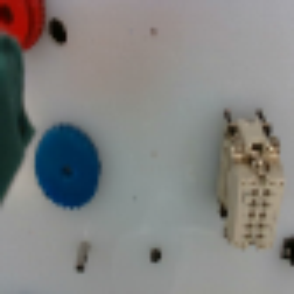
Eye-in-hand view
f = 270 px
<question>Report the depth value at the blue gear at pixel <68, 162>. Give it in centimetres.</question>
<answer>Seen from the camera, the blue gear at pixel <68, 162> lies at a depth of 29.0 cm.</answer>
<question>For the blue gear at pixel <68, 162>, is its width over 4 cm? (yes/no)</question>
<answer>yes</answer>
